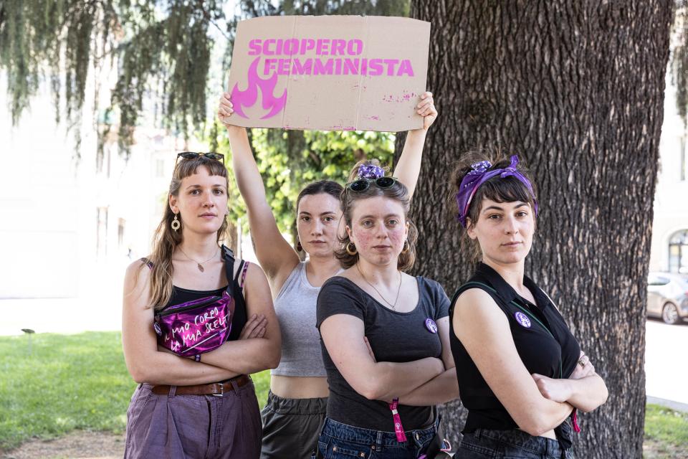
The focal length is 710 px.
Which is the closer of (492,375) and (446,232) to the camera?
(492,375)

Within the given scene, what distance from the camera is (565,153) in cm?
293

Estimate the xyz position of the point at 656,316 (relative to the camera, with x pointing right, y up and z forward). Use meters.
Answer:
(6.39, -1.78, 14.51)

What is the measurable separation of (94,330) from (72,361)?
3092 mm

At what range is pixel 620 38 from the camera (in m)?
2.97

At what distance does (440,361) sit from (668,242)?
65.2 ft

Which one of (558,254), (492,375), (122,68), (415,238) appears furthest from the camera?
(122,68)

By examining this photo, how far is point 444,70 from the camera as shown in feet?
10.2

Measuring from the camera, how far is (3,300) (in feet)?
60.5

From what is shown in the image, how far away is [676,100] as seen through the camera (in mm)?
4938

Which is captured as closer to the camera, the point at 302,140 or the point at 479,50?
the point at 479,50

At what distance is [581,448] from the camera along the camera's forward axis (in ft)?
9.64

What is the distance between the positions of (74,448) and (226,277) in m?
3.47

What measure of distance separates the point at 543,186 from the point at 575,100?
0.38 m

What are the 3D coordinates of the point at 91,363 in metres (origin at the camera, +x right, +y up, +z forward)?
(-2.94, -1.56, 8.27)

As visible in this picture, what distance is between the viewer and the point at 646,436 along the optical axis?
17.6 ft

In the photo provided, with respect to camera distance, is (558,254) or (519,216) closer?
(519,216)

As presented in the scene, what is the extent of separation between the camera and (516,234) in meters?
1.88

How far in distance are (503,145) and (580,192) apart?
1.22 feet

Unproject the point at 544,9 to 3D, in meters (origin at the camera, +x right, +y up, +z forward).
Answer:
(0.83, 0.91, 2.96)

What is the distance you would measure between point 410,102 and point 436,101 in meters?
0.81

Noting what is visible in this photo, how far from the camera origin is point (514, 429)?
1.76m

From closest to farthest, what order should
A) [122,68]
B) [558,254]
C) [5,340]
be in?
1. [558,254]
2. [122,68]
3. [5,340]
